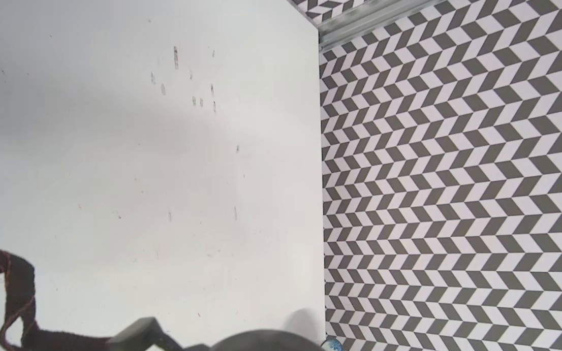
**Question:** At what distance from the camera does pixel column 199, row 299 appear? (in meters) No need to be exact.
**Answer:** 0.38 m

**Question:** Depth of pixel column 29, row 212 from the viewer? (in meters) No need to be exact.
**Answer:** 0.25 m

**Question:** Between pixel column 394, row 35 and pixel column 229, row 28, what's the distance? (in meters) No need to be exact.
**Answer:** 0.32 m

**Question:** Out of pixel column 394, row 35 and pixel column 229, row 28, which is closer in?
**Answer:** pixel column 229, row 28

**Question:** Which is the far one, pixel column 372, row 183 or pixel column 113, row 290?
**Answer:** pixel column 372, row 183

